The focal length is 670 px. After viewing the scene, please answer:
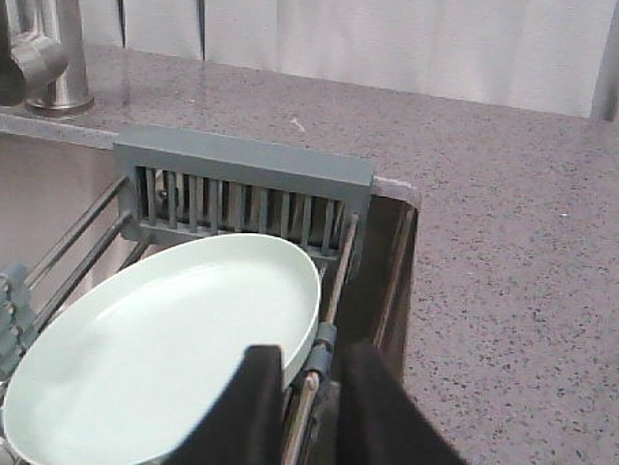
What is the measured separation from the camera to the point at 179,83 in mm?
604

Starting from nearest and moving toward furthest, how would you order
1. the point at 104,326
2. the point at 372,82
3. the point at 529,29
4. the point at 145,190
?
the point at 104,326 < the point at 145,190 < the point at 529,29 < the point at 372,82

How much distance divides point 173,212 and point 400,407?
444 millimetres

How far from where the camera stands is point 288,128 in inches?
21.45

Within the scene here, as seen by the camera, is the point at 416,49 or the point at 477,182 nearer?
the point at 477,182

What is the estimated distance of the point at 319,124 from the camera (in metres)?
0.557

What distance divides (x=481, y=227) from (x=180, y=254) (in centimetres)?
19.9

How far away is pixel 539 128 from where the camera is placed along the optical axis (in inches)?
22.91

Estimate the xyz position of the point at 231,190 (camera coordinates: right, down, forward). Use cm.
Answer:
(-5.7, -3.1, 49.9)

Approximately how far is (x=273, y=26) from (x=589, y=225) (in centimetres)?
33.6

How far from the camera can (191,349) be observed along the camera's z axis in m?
0.392

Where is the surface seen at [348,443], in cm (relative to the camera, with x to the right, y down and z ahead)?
(0.6, 3.1, 10.1)

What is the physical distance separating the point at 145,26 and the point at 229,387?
61.1 centimetres

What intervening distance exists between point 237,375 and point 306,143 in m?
0.430

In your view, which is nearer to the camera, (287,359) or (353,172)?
(287,359)

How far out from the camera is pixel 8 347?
1.249ft

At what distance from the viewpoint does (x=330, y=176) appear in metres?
0.479

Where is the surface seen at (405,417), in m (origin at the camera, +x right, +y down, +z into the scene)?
(0.013, 0.025, 0.091)

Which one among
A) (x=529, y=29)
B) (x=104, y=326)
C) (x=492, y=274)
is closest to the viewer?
(x=492, y=274)

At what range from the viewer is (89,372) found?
1.304 ft

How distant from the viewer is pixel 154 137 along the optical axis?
1.670 feet

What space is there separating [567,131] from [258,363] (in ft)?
1.763

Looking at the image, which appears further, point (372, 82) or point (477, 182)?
point (372, 82)
